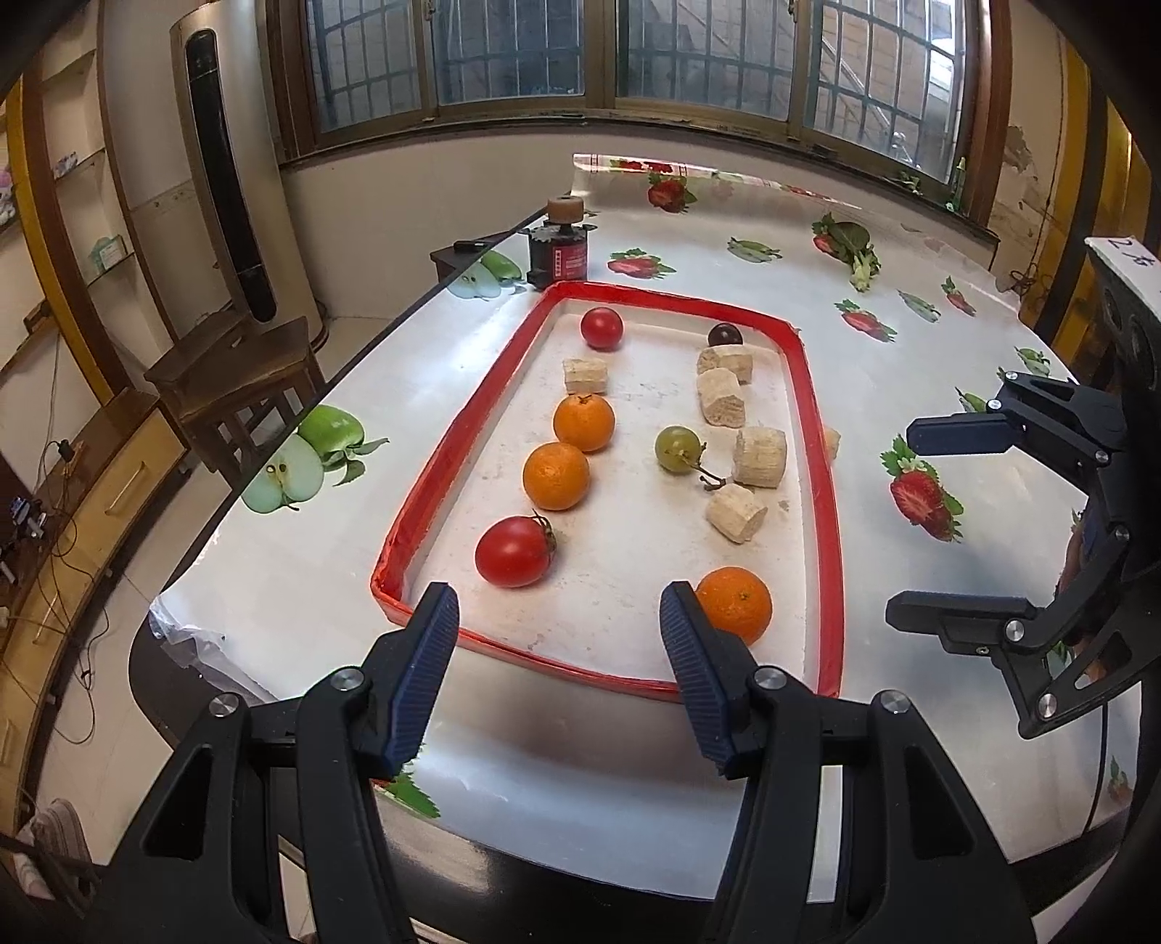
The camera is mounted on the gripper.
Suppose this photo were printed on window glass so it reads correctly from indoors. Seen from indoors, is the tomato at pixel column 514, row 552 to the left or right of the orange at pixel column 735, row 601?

left

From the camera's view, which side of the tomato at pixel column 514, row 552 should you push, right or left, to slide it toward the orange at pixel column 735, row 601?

left

